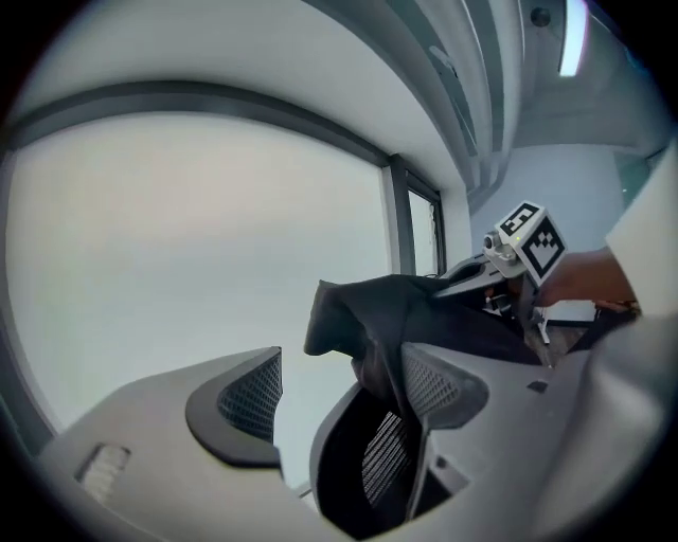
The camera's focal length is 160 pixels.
The surface at (245, 284) lies at roughly 16.1 inches from the camera.
The surface at (396, 355) lies at roughly 3.3 inches from the camera.
The surface at (468, 223) lies at roughly 49.6 inches from the camera.
